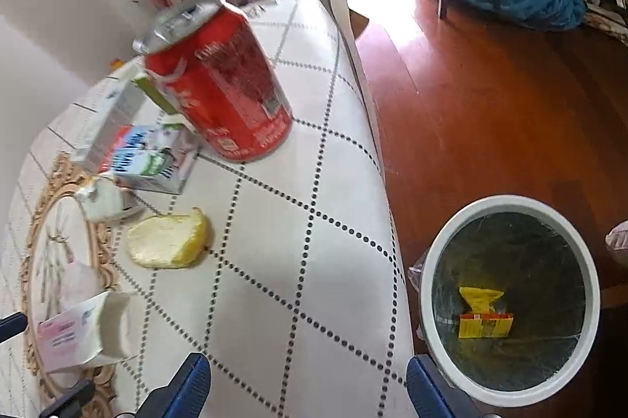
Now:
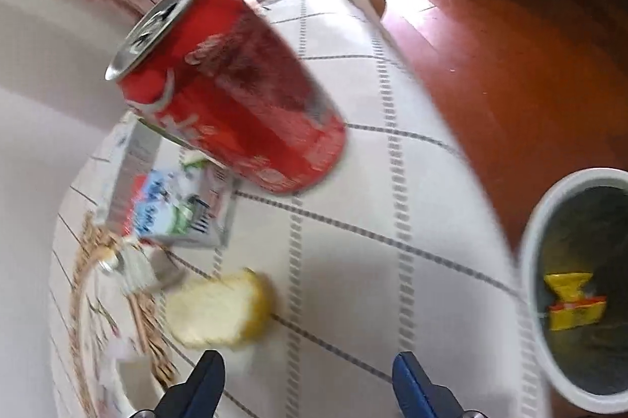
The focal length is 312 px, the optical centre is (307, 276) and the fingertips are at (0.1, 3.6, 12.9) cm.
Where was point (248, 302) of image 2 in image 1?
[190, 236]
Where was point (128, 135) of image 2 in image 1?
[119, 91]
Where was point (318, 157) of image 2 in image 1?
[265, 138]
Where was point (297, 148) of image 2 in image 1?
[252, 129]
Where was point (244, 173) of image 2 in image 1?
[209, 139]
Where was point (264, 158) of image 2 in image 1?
[227, 130]
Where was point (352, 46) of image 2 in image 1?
[318, 59]
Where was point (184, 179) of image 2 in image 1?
[162, 135]
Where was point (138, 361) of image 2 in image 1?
[86, 286]
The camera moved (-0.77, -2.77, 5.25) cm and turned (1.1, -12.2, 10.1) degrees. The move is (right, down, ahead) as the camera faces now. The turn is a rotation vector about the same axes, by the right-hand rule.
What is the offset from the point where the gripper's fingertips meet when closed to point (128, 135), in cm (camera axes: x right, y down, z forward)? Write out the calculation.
Same point in image 1: (119, 91)
Lens distortion: too large to triangulate
Estimated depth: about 23.3 cm
Right of the camera: about -16.7 cm
Down from the camera: about -13.2 cm
Offset = (right, down, depth) - fingertips = (-16.7, -13.2, 23.3) - (0.1, 3.6, 12.9) = (-16.8, -16.8, 10.4) cm
Between the fingers? no
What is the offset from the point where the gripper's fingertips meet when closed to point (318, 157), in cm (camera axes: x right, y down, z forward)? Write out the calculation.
Same point in image 1: (265, 138)
Lens distortion: small
Without the rotation = (265, 138) rotated by (-1.1, 12.2, -10.1) degrees = (309, 150)
Disparity in x = 309 - 318 = -9 px, too small to triangulate
Estimated depth: about 14.5 cm
Right of the camera: about 0.5 cm
Down from the camera: about -5.8 cm
Offset = (right, down, depth) - fingertips = (0.5, -5.8, 14.5) - (0.1, 3.6, 12.9) = (0.4, -9.4, 1.6) cm
Between the fingers? no
